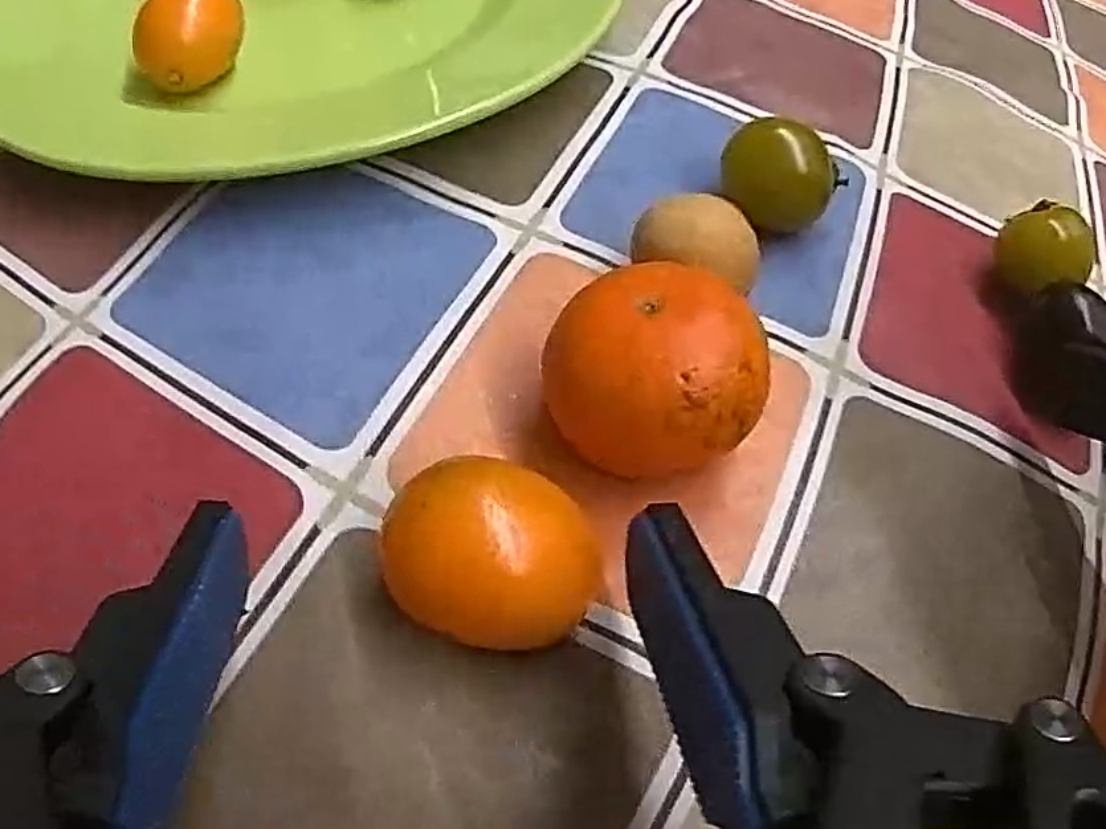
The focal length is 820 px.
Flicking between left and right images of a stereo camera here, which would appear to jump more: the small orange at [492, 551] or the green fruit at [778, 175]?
the small orange
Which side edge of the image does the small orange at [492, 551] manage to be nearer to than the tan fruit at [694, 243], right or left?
left
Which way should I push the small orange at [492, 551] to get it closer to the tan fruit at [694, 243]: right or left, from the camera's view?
right
